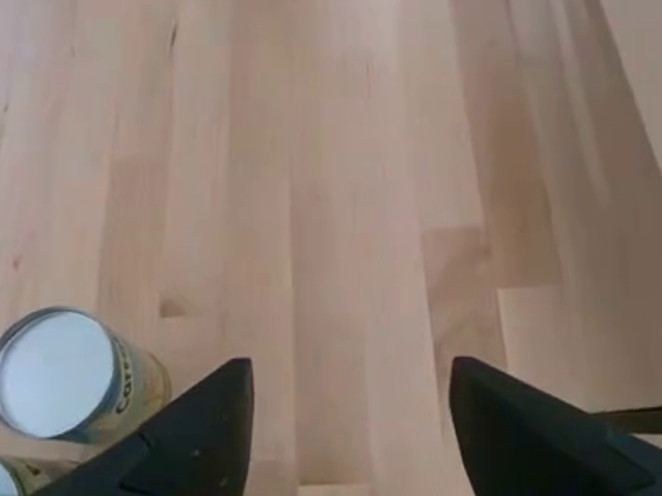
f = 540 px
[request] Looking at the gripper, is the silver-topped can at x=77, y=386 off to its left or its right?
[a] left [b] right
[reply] [a]
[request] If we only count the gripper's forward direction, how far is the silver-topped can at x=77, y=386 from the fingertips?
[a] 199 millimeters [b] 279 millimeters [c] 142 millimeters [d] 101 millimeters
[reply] [c]
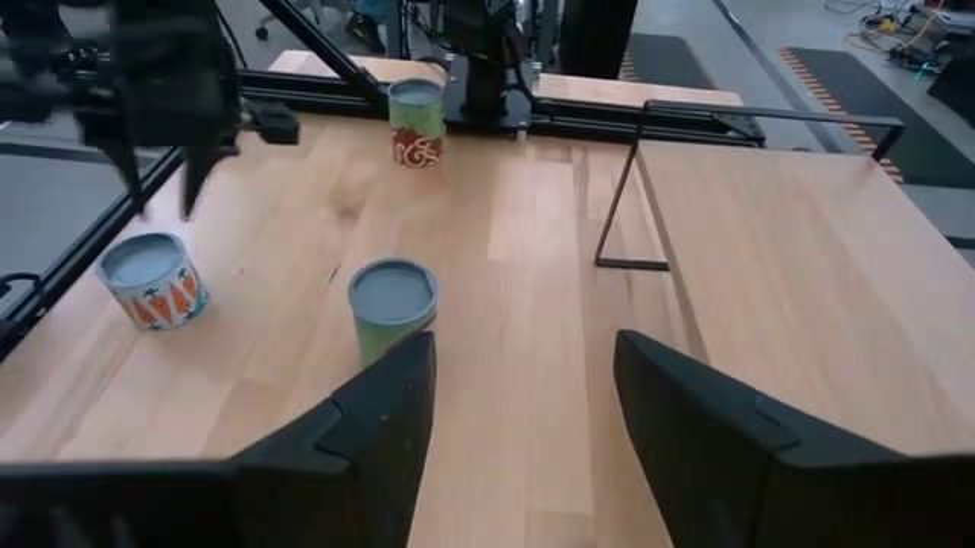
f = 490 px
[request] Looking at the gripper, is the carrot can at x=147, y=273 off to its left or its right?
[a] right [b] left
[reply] [b]
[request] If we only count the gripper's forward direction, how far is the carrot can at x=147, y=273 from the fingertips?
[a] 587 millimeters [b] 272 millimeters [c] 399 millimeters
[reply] [b]
